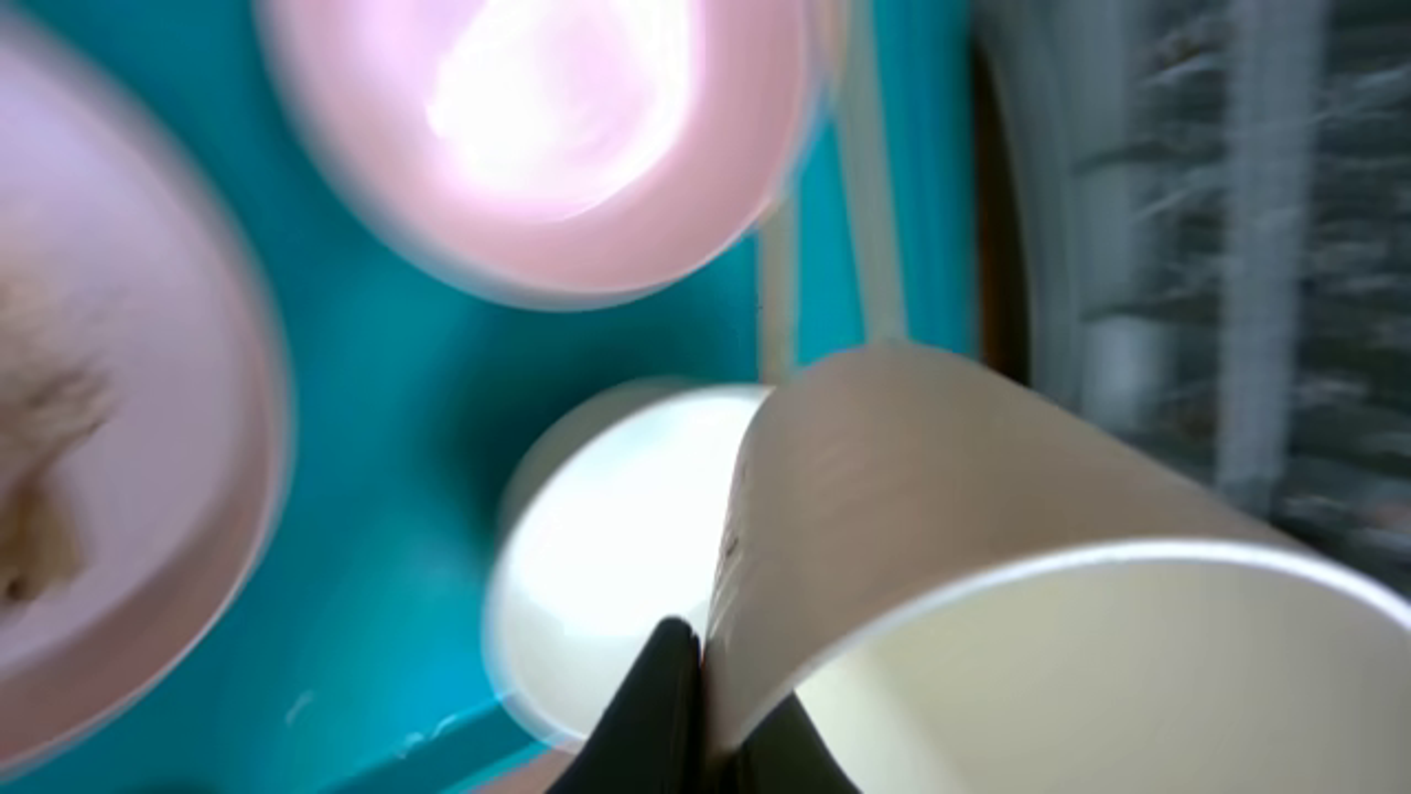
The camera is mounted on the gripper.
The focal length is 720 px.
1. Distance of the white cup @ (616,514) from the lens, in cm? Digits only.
23.3
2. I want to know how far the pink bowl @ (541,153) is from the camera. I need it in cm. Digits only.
19.0
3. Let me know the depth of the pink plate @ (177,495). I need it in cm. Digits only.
17.8
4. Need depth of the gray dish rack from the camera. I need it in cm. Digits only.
20.4
